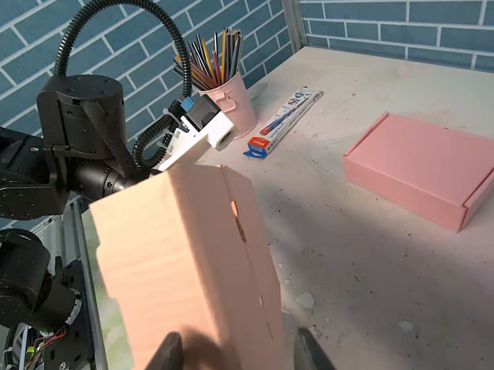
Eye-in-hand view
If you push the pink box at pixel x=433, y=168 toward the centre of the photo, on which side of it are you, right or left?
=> Right
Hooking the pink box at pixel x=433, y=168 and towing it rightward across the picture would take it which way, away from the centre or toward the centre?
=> Away from the centre
